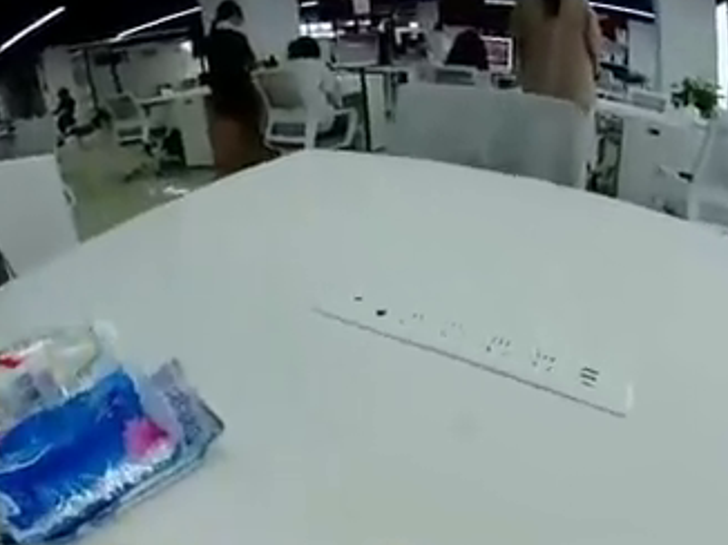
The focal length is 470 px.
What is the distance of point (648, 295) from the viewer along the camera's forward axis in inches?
19.05

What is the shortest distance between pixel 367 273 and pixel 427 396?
0.202 metres

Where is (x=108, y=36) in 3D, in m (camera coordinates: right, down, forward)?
(-2.806, -3.004, 4.574)

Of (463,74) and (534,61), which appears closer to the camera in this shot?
(534,61)

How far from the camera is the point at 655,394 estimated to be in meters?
0.337

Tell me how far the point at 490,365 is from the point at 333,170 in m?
0.636

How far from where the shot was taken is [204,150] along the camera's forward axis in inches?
165.67

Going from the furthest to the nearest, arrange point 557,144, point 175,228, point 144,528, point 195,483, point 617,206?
1. point 557,144
2. point 617,206
3. point 175,228
4. point 195,483
5. point 144,528

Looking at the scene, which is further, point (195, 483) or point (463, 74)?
point (463, 74)

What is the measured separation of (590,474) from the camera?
10.61 inches

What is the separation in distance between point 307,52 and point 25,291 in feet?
9.669

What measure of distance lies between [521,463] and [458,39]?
114.28 inches

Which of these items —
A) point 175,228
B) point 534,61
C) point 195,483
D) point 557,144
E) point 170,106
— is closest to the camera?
point 195,483

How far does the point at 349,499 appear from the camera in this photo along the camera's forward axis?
10.08 inches

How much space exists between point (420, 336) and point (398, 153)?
782mm

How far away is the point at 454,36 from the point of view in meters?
2.719

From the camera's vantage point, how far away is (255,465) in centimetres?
27.7

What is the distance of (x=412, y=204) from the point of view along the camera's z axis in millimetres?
724

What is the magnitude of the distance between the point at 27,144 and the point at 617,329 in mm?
3054

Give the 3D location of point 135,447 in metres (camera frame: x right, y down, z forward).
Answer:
(-0.144, 0.111, 0.260)

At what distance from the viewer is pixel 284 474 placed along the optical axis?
0.272 m

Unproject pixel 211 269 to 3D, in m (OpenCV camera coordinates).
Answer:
(-0.180, -0.006, 0.540)

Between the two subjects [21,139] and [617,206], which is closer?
[617,206]
